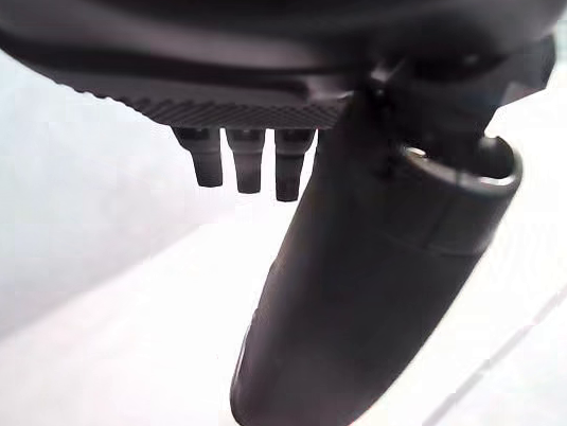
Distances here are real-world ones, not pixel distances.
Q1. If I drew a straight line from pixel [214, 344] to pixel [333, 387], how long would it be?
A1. The segment joining pixel [214, 344] and pixel [333, 387] has a length of 18.2 inches.

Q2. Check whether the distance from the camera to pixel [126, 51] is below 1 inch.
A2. no

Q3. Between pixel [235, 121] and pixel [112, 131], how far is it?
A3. Measured point to point, pixel [112, 131] and pixel [235, 121] are 29.6 inches apart.

